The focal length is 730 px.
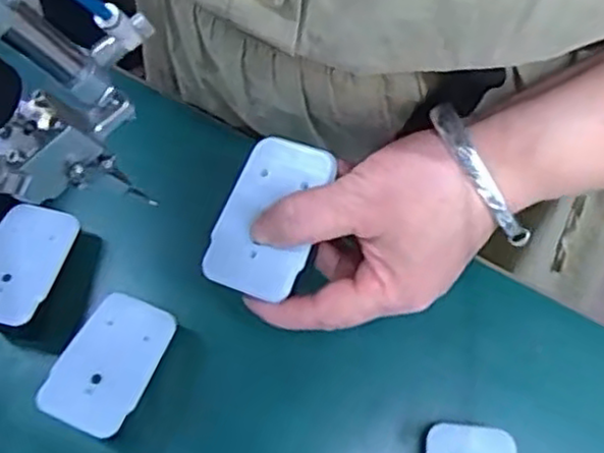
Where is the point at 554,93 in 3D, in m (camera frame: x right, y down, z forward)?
(0.094, -0.050, 0.267)

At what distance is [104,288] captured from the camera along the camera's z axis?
1.412 ft

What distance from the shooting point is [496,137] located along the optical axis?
27.2 cm

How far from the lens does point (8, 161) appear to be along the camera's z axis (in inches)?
10.27

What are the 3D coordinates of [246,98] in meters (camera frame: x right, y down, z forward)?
(-0.028, -0.065, 0.359)

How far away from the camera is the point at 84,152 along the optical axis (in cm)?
27.3

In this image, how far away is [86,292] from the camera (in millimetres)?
427

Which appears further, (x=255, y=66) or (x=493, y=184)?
(x=255, y=66)

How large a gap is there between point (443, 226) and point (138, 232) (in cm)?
22.6

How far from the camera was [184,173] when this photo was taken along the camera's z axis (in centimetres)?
46.2

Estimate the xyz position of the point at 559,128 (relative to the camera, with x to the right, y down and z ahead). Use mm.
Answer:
(94, -36, 263)

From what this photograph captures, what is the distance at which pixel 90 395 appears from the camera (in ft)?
1.19

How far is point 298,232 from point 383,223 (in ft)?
0.11

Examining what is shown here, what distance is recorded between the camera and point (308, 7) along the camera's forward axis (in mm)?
224

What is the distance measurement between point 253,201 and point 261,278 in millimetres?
35

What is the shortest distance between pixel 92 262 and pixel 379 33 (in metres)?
0.27

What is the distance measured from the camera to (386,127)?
335 millimetres

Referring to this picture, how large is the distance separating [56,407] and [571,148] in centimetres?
26.2

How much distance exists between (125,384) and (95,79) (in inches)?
6.87
